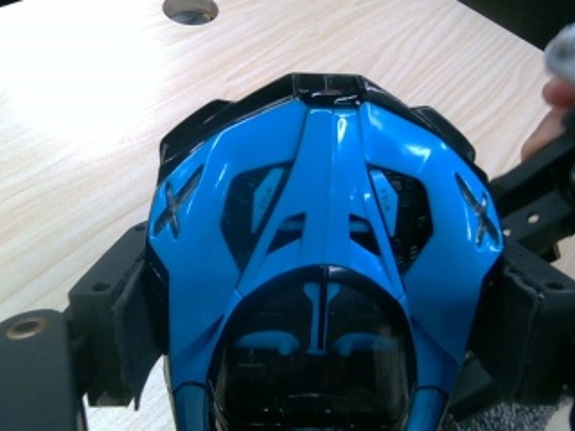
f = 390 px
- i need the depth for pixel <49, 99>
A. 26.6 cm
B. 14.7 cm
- A.
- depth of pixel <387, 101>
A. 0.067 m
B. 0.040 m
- A.
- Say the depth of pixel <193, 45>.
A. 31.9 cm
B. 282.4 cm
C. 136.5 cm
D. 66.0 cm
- A.
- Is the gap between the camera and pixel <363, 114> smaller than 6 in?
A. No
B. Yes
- B.
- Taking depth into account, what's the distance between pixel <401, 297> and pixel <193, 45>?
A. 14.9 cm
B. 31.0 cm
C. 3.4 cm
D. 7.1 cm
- B.
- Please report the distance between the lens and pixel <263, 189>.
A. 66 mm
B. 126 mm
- A.
